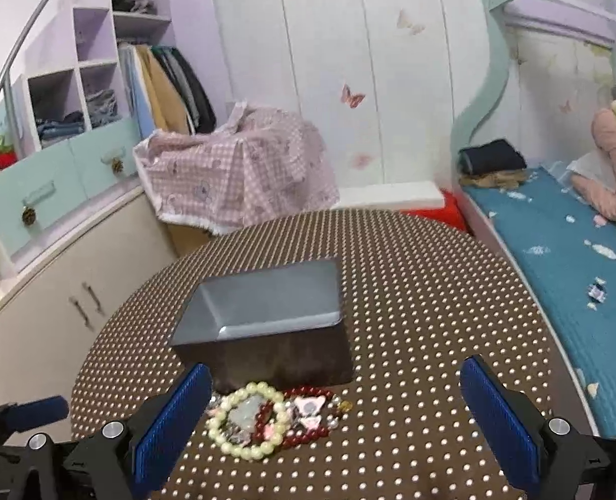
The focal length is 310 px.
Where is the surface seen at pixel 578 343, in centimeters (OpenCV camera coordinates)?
(59.2, 19.3, 46.9)

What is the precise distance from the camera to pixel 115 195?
1028 millimetres

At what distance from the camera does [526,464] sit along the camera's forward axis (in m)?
0.05

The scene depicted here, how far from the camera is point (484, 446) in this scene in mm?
159

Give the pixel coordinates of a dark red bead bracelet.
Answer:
(308, 433)

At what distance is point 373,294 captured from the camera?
0.34 m

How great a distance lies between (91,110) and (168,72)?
44.8 centimetres

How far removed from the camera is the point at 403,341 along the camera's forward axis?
27.1cm

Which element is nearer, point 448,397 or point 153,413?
point 153,413

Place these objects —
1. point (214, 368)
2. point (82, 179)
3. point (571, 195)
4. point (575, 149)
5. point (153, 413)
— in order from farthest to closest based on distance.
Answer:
point (575, 149) → point (571, 195) → point (82, 179) → point (214, 368) → point (153, 413)

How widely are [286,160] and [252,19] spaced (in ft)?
3.04

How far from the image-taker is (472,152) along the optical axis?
1.31 meters

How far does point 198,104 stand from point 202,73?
225 mm

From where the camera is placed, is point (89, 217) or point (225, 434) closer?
point (225, 434)

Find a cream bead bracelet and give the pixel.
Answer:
(247, 418)

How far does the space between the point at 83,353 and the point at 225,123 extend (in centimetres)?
122.9

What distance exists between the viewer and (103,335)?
37.9 centimetres

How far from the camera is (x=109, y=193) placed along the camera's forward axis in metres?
1.00

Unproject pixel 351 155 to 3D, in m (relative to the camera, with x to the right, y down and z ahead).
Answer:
(0.231, -0.520, 1.636)
